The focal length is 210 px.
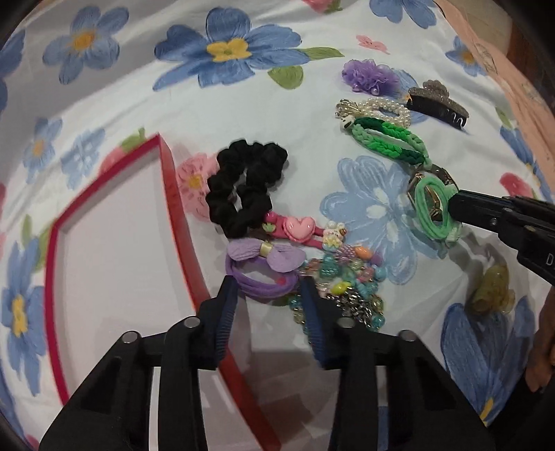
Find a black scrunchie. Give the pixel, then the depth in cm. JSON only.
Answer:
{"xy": [246, 184], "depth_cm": 15.4}

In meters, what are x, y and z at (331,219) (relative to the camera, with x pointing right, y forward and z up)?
(0.045, 0.148, 0.006)

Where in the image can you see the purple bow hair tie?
(264, 267)

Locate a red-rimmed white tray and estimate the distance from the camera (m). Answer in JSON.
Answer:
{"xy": [173, 194], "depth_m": 0.162}

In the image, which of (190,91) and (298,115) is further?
(190,91)

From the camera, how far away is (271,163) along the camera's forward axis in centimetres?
15.9

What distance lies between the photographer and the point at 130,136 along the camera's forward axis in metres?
0.222

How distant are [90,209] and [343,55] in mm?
457

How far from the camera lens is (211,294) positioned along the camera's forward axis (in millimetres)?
137

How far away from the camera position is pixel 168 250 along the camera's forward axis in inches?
6.17

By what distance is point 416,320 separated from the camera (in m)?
0.101

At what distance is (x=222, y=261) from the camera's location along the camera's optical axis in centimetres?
14.7

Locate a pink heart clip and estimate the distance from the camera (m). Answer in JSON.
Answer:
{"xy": [298, 227], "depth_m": 0.142}

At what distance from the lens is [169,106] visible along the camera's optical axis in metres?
0.233

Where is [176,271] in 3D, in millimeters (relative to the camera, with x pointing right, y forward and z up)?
(-68, 147, -32)

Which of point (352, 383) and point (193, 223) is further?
point (193, 223)

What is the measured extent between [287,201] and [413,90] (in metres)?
0.227

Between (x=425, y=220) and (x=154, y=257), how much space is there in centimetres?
20.9

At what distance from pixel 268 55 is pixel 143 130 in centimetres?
23.5

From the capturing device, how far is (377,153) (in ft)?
0.546

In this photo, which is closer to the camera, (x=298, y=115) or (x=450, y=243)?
(x=450, y=243)
